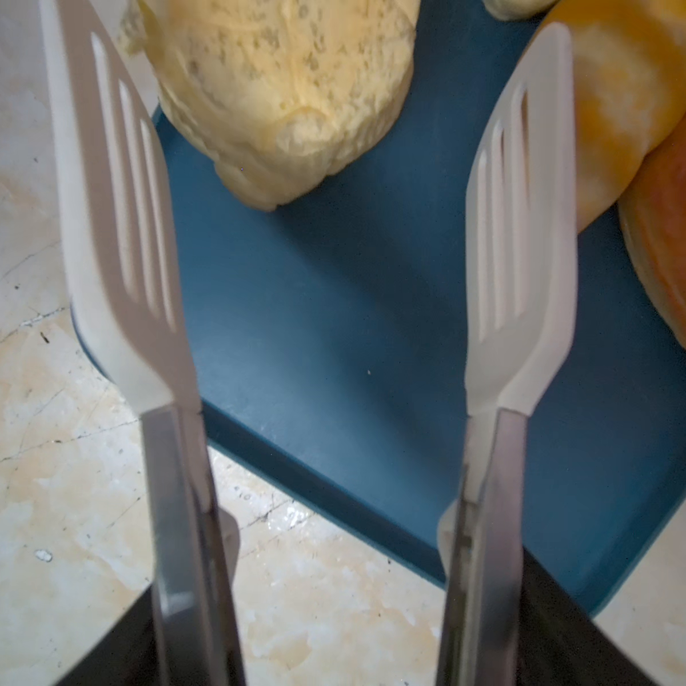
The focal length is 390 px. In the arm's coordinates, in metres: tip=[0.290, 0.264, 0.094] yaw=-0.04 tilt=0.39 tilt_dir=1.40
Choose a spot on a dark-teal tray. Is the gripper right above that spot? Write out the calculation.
Dark-teal tray: at (325, 298)
Where the gripper would land: (332, 440)
Gap right in the picture ≈ -0.003 m
Gap up in the picture ≈ 0.059 m
Picture right, in the arm's axes = (cos(yaw), sin(yaw)) = (cos(-0.04), sin(-0.04)) = (0.999, -0.040)
Picture up, in the arm's axes = (-sin(yaw), cos(yaw)) = (0.040, 0.999)
Move = gap right * picture right + gap up * picture up = -0.003 * (0.999, -0.040) + 0.059 * (0.040, 0.999) = (-0.001, 0.059) m
Target = tip + move = (0.290, 0.264) + (-0.001, 0.059) = (0.289, 0.323) m
Distance to move = sqrt((-0.001)^2 + 0.059^2) = 0.059 m
Lined up (within 0.02 m)? 0.059 >= 0.02, so no
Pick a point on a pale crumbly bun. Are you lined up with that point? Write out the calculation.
Pale crumbly bun: at (283, 89)
Where the gripper would land: (332, 440)
Gap right in the picture ≈ -0.016 m
Gap up in the picture ≈ 0.114 m
Picture right, in the arm's axes = (cos(yaw), sin(yaw)) = (cos(-0.04), sin(-0.04)) = (0.999, -0.040)
Picture up, in the arm's axes = (-sin(yaw), cos(yaw)) = (0.040, 0.999)
Move = gap right * picture right + gap up * picture up = -0.016 * (0.999, -0.040) + 0.114 * (0.040, 0.999) = (-0.011, 0.115) m
Target = tip + move = (0.290, 0.264) + (-0.011, 0.115) = (0.279, 0.379) m
Distance to move = sqrt((-0.011)^2 + 0.115^2) = 0.116 m
Lined up (within 0.02 m)? 0.116 >= 0.02, so no
